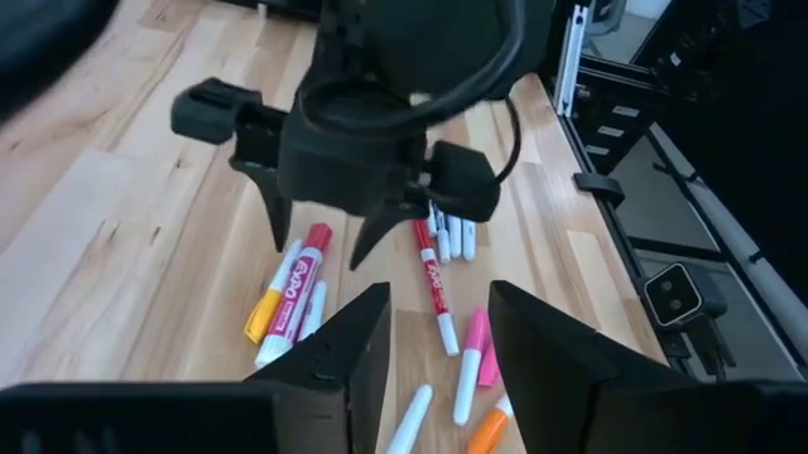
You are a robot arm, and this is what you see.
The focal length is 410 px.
Question: how far in front of the tool tip is the white-and-red marker seen at column 422, row 232, along the approach
Report lengths in cm. Answer in JSON.
Answer: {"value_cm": 23.5}

Question: Hey, is the hand aimed at the white-and-red marker seen at column 422, row 232 to within about 4 cm? Answer in JSON.
Answer: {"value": false}

